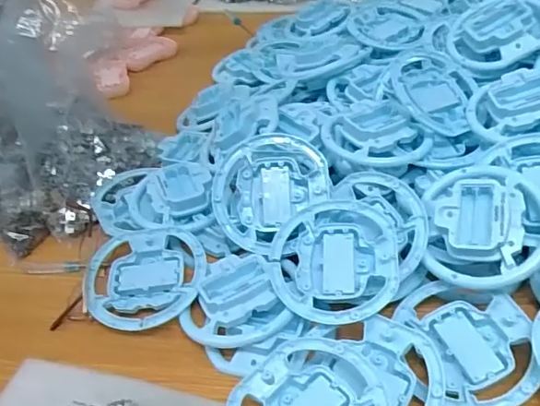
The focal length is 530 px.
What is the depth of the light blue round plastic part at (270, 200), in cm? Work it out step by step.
Endpoints: (223, 231), (314, 147)
Physical size ≈ 11.2 cm
Apparent size = √((314 − 223)² + (231 − 147)²) = 124 px
Depth = focal length × physical size ÷ apparent size = 530 × 11.2 ÷ 124 = 47.9 cm
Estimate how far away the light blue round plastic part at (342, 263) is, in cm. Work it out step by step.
Endpoints: (269, 263), (399, 263)
Physical size ≈ 10.5 cm
Apparent size = 399 − 269 = 130 px
Depth = focal length × physical size ÷ apparent size = 530 × 10.5 ÷ 130 = 42.8 cm
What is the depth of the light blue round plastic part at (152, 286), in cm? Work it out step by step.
Endpoints: (84, 275), (205, 275)
Physical size ≈ 10.6 cm
Apparent size = 205 − 84 = 121 px
Depth = focal length × physical size ÷ apparent size = 530 × 10.6 ÷ 121 = 46.4 cm
